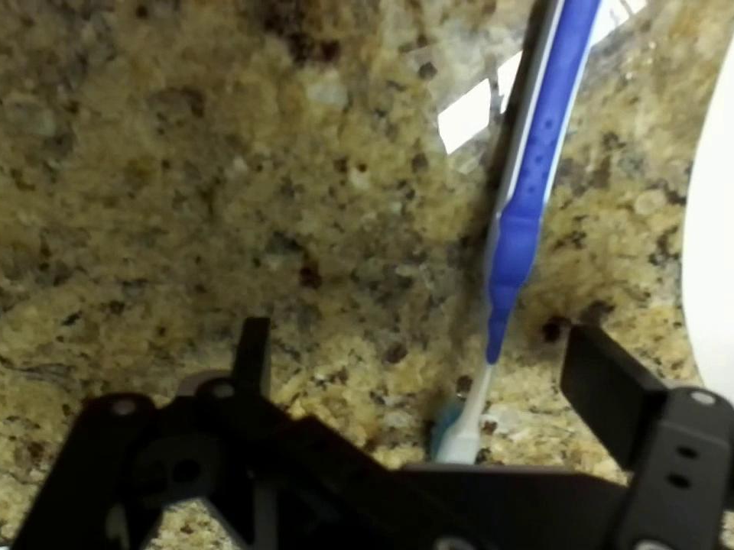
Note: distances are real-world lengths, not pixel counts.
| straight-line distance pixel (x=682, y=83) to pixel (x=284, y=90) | 9.9 cm. |
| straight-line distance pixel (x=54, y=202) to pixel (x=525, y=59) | 12.7 cm. |
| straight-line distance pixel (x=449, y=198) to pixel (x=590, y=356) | 5.6 cm. |
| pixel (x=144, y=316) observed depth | 16.2 cm. |
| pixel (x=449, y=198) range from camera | 15.4 cm. |
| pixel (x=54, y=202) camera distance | 14.5 cm. |
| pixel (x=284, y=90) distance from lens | 13.8 cm. |
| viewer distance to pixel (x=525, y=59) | 14.0 cm. |
